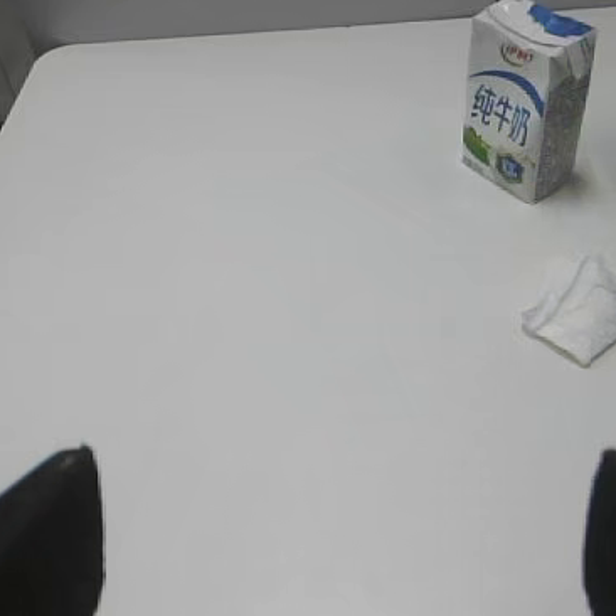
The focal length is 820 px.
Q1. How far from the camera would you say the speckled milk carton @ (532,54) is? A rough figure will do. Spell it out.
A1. forty-three centimetres

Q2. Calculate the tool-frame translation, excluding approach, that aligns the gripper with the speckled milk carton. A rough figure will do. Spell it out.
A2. right by ten centimetres / up by four centimetres

